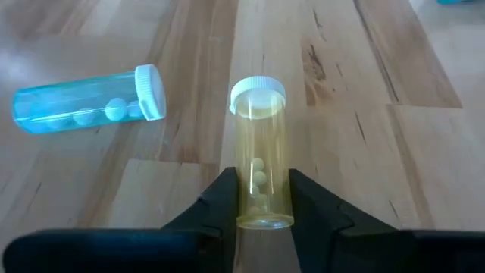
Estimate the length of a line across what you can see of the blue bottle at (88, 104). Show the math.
True size ≈ 2.2 cm
Edge pixels: (85, 79), (91, 127)
Size in pixels = √((91 - 85)² + (127 - 79)²) = 48 px
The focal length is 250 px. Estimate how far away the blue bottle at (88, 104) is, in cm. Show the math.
Distance from the camera = focal length · true size / size in pixels = 250 · 2.2 / 48 = 11.5 cm
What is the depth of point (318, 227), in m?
0.07
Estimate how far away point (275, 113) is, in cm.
10.3
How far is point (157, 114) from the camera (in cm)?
11.6
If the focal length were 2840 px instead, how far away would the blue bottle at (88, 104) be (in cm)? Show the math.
Distance from the camera = focal length · true size / size in pixels = 2840 · 2.2 / 48 = 130.2 cm
